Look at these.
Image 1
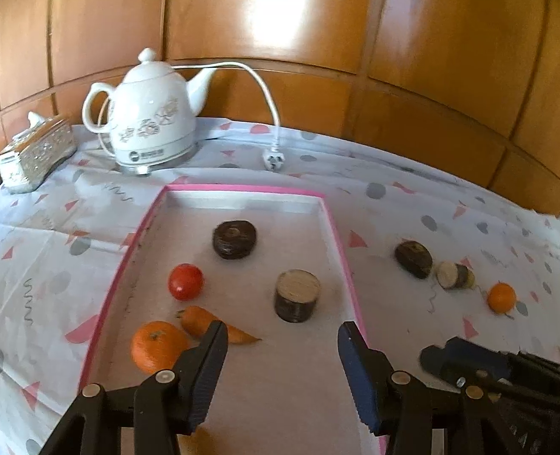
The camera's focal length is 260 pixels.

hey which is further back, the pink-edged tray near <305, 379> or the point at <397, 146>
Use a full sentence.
Checking the pink-edged tray near <305, 379> against the point at <397, 146>, the farther from the camera turns out to be the point at <397, 146>.
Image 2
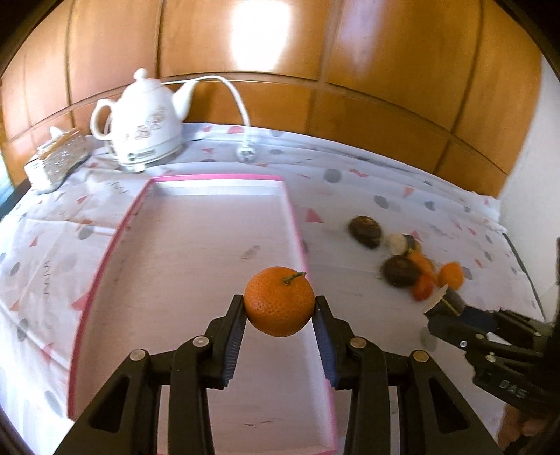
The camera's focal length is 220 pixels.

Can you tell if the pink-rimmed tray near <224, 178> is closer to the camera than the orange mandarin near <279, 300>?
no
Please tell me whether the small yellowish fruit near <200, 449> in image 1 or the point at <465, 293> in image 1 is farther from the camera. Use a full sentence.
Checking the small yellowish fruit near <200, 449> in image 1 against the point at <465, 293> in image 1, the farther from the camera turns out to be the point at <465, 293> in image 1.
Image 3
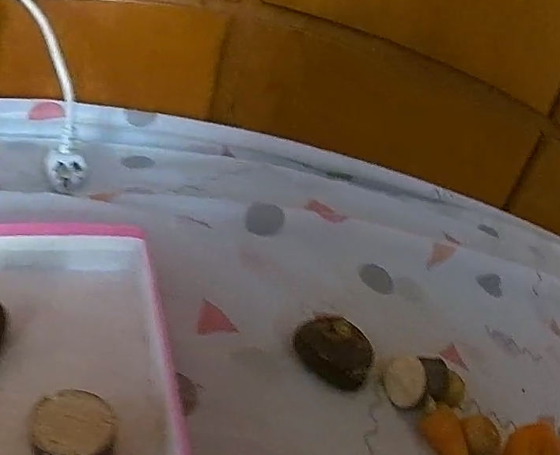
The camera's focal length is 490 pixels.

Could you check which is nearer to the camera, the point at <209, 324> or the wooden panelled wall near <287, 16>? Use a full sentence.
For the point at <209, 324> versus the wooden panelled wall near <287, 16>, closer to the camera is the point at <209, 324>.
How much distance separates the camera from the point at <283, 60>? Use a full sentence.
The distance between the lens and the point at <283, 60> is 47.9 cm.
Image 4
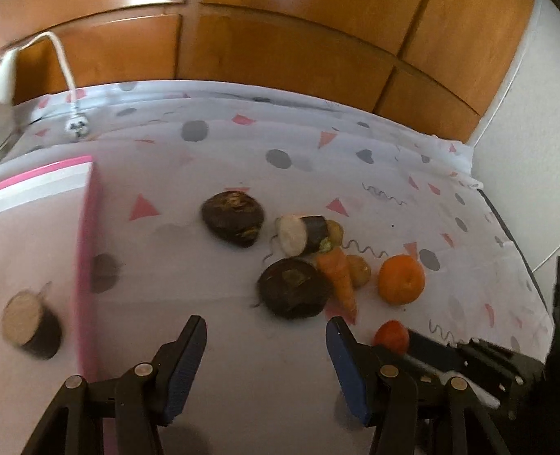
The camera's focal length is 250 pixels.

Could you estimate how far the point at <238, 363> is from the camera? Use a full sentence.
The point at <238, 363> is at a depth of 12.5 cm.
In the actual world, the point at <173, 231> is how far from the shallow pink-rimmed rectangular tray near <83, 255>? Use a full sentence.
As the crow flies, the point at <173, 231> to the shallow pink-rimmed rectangular tray near <83, 255> is 6.9 cm.
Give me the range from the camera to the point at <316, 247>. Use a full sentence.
The image puts the point at <316, 247> at a depth of 18.2 cm.
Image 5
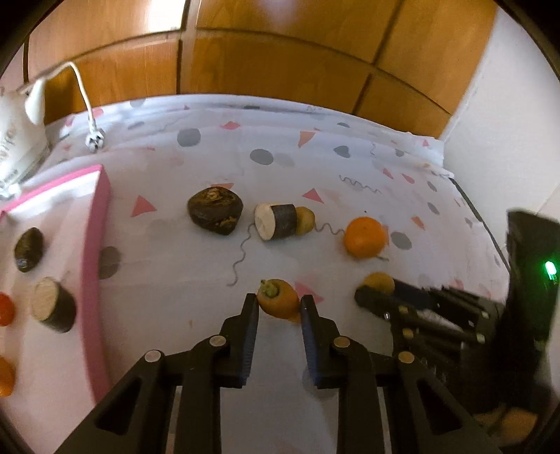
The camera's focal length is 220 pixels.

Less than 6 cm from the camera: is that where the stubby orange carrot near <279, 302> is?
no
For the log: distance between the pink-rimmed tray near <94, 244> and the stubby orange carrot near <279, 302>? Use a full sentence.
The straight-line distance between the pink-rimmed tray near <94, 244> and the stubby orange carrot near <279, 302> is 14.5 cm.
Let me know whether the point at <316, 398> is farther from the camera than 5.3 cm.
yes
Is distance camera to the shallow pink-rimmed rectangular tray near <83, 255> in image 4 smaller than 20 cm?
yes
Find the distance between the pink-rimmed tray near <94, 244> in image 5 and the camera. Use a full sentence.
The depth at the pink-rimmed tray near <94, 244> in image 5 is 12.0 cm.
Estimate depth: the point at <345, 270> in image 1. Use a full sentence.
The camera sees the point at <345, 270> in image 1 at a depth of 20.8 cm.
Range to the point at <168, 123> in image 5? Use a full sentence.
By my estimate, the point at <168, 123> in image 5 is 26.4 cm from the camera.
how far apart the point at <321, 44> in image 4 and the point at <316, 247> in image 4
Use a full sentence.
The distance of the point at <321, 44> in image 4 from the point at <316, 247> in image 4 is about 37.1 cm.
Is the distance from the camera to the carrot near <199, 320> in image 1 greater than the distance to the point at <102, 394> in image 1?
yes
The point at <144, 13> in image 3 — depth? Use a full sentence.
The point at <144, 13> in image 3 is at a depth of 43.0 cm.
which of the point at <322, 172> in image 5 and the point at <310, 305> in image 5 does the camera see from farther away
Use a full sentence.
Of the point at <322, 172> in image 5 and the point at <310, 305> in image 5, the one sitting further away is the point at <322, 172> in image 5.
